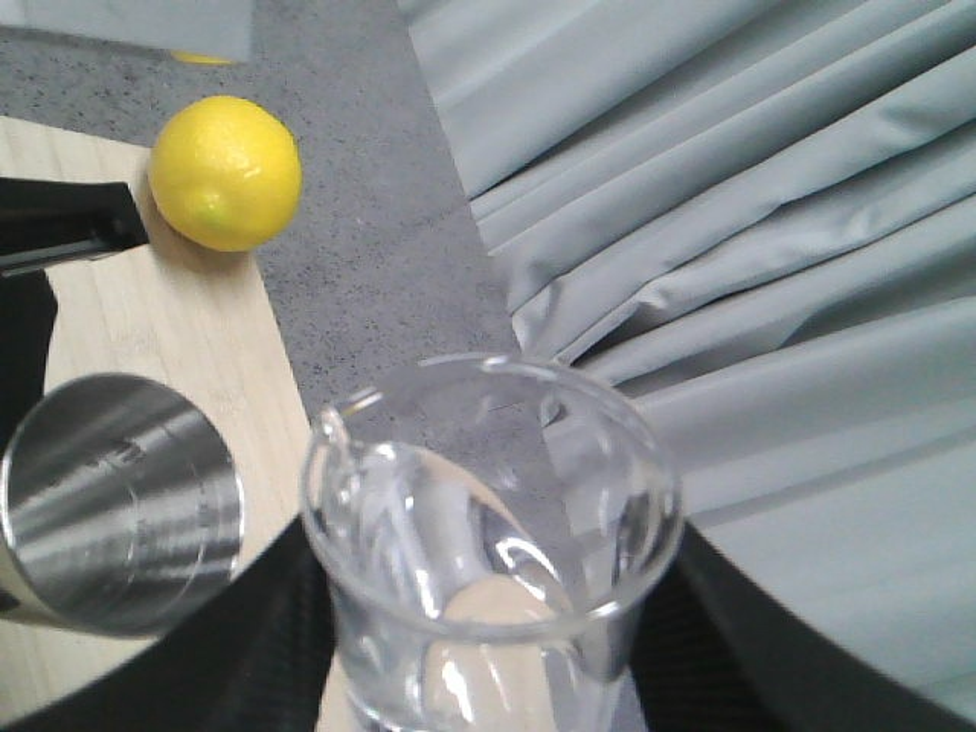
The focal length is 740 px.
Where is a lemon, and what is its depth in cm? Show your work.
Position in the image: (224, 166)
Edges: (185, 236), (267, 113)
Span in the image = sqrt((267 - 185)**2 + (236 - 113)**2) = 148 px
True span ~ 6.8 cm
Distance = focal length * true span / span in the image = 740 * 6.8 / 148 = 34.0 cm
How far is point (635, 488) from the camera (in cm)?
10.5
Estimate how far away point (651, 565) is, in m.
0.100
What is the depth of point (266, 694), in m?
0.076
